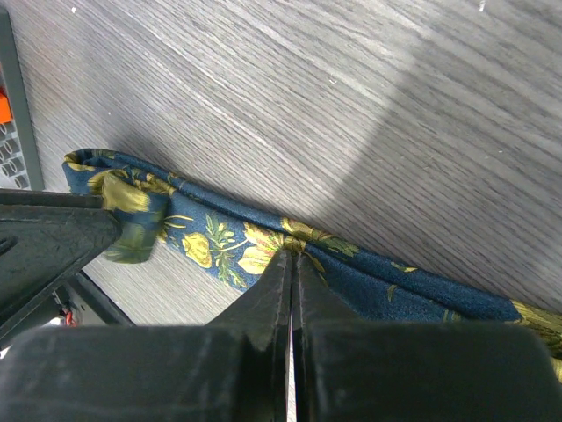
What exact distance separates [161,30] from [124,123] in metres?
0.058

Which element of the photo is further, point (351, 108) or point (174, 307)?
point (174, 307)

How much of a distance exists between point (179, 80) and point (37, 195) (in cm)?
7.7

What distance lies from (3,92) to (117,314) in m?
0.179

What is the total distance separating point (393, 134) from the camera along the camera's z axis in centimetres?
10.8

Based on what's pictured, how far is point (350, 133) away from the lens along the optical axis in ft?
0.380

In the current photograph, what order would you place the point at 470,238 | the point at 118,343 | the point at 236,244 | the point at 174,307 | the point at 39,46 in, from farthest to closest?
the point at 174,307, the point at 39,46, the point at 236,244, the point at 470,238, the point at 118,343

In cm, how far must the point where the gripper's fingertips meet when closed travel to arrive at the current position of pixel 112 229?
7.6

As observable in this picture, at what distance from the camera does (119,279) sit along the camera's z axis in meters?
0.282

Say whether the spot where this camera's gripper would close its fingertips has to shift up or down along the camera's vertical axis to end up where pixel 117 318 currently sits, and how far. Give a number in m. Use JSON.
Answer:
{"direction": "down", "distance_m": 0.069}

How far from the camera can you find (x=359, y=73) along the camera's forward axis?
4.17 inches

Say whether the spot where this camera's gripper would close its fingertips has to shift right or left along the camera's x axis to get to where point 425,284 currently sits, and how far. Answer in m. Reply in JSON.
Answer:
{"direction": "right", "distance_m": 0.041}

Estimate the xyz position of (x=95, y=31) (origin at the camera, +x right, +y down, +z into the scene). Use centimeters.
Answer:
(-8.1, -7.8, 17.0)

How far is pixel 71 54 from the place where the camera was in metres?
0.189

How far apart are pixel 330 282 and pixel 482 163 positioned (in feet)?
0.212

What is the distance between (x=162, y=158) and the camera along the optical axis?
182 mm

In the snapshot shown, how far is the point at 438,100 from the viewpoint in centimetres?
9.6

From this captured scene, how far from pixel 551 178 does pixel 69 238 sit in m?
0.163

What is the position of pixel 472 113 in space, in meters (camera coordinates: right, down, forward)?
(0.048, -0.024, 0.093)

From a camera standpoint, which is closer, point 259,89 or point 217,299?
point 259,89

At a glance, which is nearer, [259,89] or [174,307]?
[259,89]

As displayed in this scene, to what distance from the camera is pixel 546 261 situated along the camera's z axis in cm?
9.7

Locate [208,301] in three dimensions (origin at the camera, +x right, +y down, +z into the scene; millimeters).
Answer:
(-41, 51, 217)

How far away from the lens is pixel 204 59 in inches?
5.46

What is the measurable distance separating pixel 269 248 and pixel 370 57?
79 mm

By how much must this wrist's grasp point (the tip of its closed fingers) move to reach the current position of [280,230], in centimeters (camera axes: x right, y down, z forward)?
(-0.5, -1.2, -0.2)

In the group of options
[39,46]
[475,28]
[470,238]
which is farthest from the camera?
[39,46]
